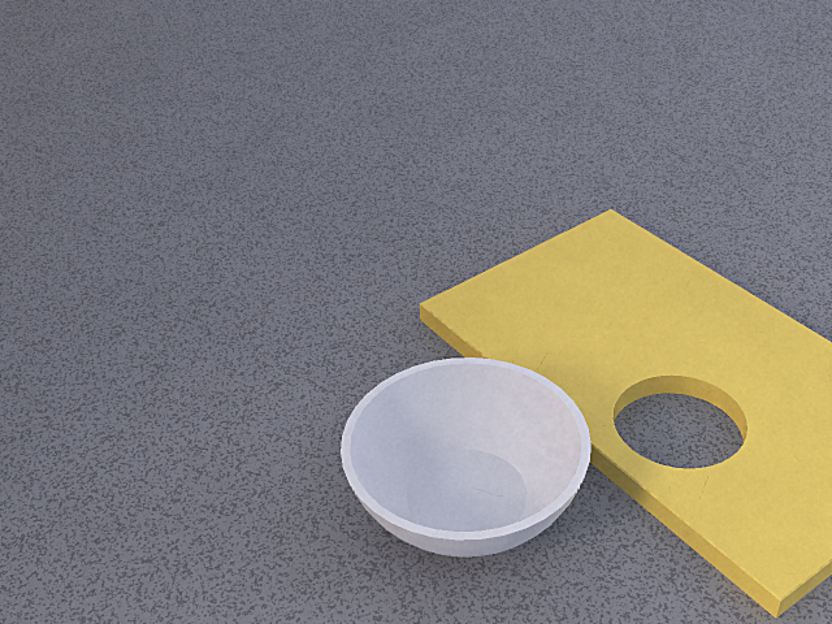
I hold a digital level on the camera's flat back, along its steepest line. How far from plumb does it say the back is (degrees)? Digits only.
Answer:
39
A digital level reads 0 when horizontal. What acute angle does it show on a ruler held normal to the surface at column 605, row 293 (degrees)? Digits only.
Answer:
90
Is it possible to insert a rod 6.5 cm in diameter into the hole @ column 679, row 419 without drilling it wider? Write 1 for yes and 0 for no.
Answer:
0
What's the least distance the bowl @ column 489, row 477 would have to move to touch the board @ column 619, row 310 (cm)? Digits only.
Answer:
1.2
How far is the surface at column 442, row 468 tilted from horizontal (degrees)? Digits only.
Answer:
0
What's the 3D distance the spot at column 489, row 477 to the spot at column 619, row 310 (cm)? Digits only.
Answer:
9.8
